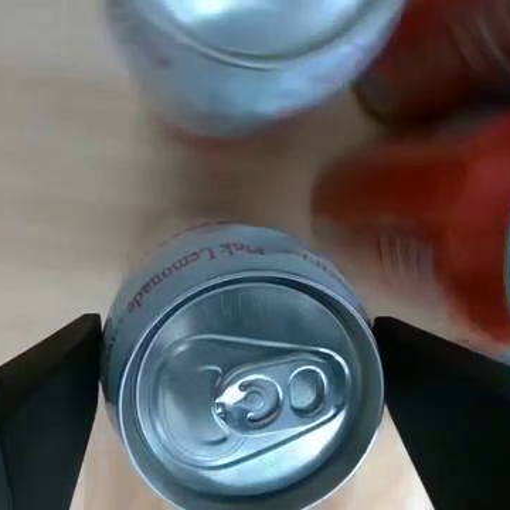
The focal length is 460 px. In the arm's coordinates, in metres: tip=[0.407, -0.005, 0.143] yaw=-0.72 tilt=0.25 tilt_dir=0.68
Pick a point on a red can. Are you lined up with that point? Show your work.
Red can: pixel (475, 50)
Going straight down, the gripper lands at: (250, 332)
Error right in the picture ≈ 0.065 m
Error up in the picture ≈ 0.073 m
Picture right, in the arm's axes = (cos(yaw), sin(yaw)) = (cos(-0.72), sin(-0.72)) = (0.752, -0.659)
Picture up, in the arm's axes = (-sin(yaw), cos(yaw)) = (0.659, 0.752)
Move = error right × picture right + error up × picture up = 0.065 × (0.752, -0.659) + 0.073 × (0.659, 0.752) = (0.097, 0.012) m
Goal = tip + move = (0.407, -0.005) + (0.097, 0.012) = (0.504, 0.007) m
Length of the move = √(0.097² + 0.012²) = 0.098 m
Lined up (within 0.02 m)? 0.098 ≥ 0.02, so no
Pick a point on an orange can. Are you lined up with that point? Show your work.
Orange can: pixel (482, 217)
Going straight down, the gripper lands at: (250, 332)
Error right in the picture ≈ 0.048 m
Error up in the picture ≈ 0.027 m
Picture right, in the arm's axes = (cos(yaw), sin(yaw)) = (cos(-0.72), sin(-0.72)) = (0.752, -0.659)
Picture up, in the arm's axes = (-sin(yaw), cos(yaw)) = (0.659, 0.752)
Move = error right × picture right + error up × picture up = 0.048 × (0.752, -0.659) + 0.027 × (0.659, 0.752) = (0.054, -0.011) m
Goal = tip + move = (0.407, -0.005) + (0.054, -0.011) = (0.461, -0.016) m
Length of the move = √(0.054² + (-0.011)²) = 0.055 m
Lined up (within 0.02 m)? 0.055 ≥ 0.02, so no
